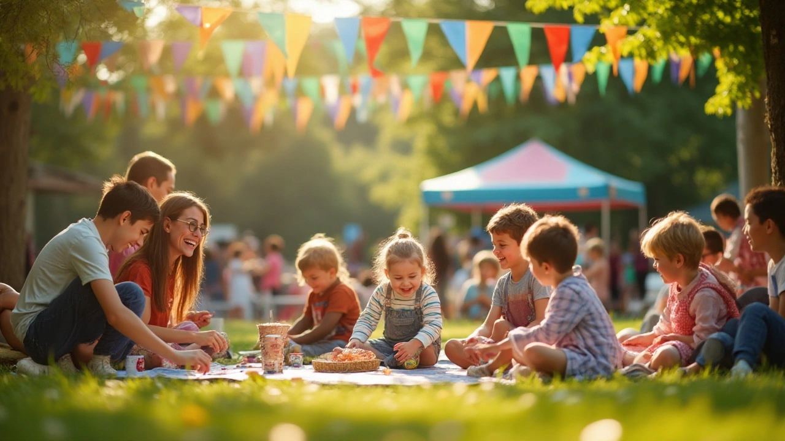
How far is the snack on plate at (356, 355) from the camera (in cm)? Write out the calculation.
Edge pixels: (330, 357), (375, 355)
True size ≈ 26.6 cm
Size in the image = √((375 - 330)² + (357 - 355)²) = 45 px
Focal length ≈ 800 px
Depth = focal length × true size / size in the image = 800 × 26.6 / 45 = 472.9 cm
